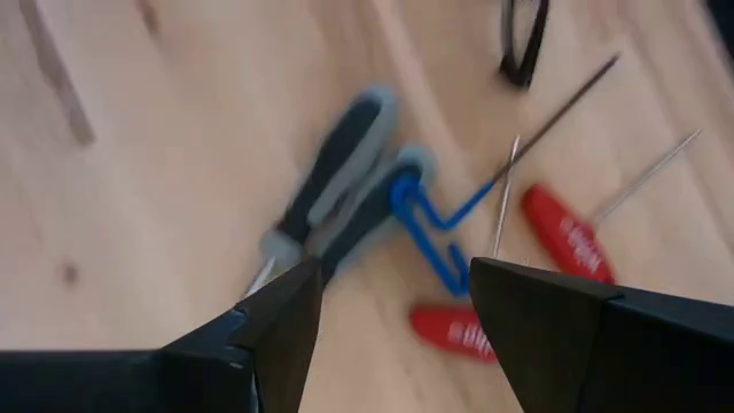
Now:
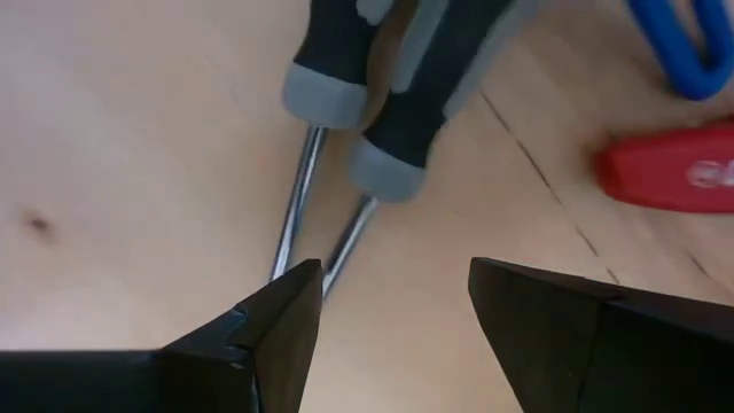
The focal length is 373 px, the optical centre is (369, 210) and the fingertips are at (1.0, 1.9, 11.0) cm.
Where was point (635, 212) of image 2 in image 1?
[430, 348]
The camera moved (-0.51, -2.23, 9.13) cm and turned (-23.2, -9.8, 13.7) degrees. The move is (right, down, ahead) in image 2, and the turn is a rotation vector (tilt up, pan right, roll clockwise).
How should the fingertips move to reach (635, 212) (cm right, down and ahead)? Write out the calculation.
Match in image 1: (430, 348)
Lens distortion: small
Corrected for the turn = (430, 348) rotated by (23.2, 9.8, -13.7) degrees = (506, 169)
Shift in x = 506 − 635 = -129 px
Pixels from centre = 506 − 369 = 137 px
Depth = (focal length × move right − pixels from centre × move ahead) / shift = (373 × (-0.51) − 137 × 9.13) / (-129) = (-190.23 − 1250.81) / (-129) = -1441.04 / (-129) = 11.2 cm
Right of the camera = (x − centre x) × depth / focal length = (635 − 369) × 11.2 / 373 = 8.0 cm
Down from the camera = (y − centre y) × depth / focal length = (212 − 210) × 11.2 / 373 = 0.1 cm
From the fingertips = (right, down, depth) − fingertips = (8.0, 0.1, 11.2) − (1.0, 1.9, 11.0) = (7.0, -1.8, 0.2) cm
Is that point where the fingertips would close? no
